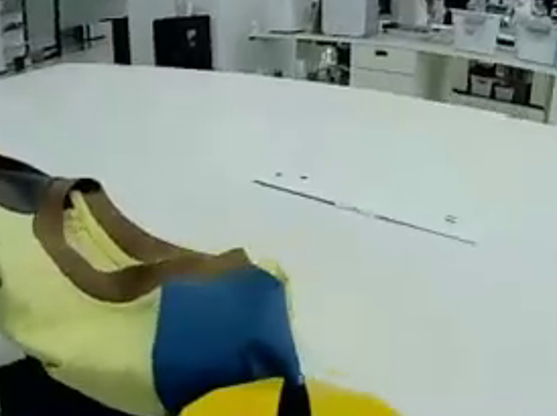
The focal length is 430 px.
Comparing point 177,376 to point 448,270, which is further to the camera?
point 448,270

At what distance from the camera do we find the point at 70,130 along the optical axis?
2.634 feet

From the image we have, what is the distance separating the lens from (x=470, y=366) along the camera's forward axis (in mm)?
279

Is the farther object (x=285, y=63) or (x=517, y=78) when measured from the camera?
(x=517, y=78)

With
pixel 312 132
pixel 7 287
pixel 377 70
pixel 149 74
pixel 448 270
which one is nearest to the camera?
pixel 7 287

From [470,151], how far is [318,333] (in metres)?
0.504

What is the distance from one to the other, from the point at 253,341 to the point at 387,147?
0.600m

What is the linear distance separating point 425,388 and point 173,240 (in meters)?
0.288

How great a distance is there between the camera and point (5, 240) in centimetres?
19.4

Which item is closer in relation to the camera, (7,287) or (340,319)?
(7,287)

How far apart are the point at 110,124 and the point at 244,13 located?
2.338 metres

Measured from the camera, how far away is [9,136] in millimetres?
784

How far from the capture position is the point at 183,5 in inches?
104.50

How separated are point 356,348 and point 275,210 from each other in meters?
0.227

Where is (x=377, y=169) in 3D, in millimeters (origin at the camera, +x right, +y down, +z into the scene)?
(142, -55, 605)

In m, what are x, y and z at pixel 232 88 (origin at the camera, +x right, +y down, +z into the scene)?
(-0.121, -0.315, 1.094)

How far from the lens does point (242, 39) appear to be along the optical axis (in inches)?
113.02

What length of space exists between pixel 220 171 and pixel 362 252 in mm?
262

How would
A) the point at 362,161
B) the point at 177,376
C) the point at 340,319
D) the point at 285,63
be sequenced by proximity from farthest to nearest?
the point at 285,63, the point at 362,161, the point at 340,319, the point at 177,376

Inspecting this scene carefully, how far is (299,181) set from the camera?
56.6 cm

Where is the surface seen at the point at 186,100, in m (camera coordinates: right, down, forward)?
(-0.223, -0.258, 0.993)

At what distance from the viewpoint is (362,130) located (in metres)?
0.763

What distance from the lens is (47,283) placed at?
181mm
